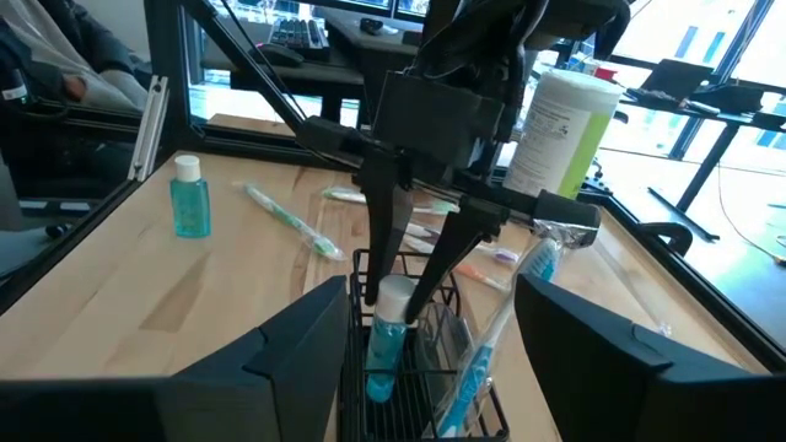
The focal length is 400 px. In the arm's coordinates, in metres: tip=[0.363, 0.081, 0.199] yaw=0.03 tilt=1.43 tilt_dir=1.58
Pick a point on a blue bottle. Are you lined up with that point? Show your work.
Blue bottle: at (187, 186)
Going straight down, the gripper lands: below the image
Offset right in the image: about -0.214 m
Offset up in the image: about 0.288 m
Image right, in the arm's axes = (cos(yaw), sin(yaw)) = (cos(0.03), sin(0.03)) = (1.000, 0.030)
Image up, in the arm's axes = (-sin(yaw), cos(yaw)) = (-0.030, 1.000)
Move = offset right * image right + offset up * image up = -0.214 * (1.000, 0.030) + 0.288 * (-0.030, 1.000) = (-0.223, 0.282) m
New position = tip + move = (0.363, 0.081) + (-0.223, 0.282) = (0.140, 0.363) m
Distance to move = sqrt((-0.223)^2 + 0.282^2) = 0.360 m
Lined up (within 0.02 m)? 0.360 >= 0.02, so no
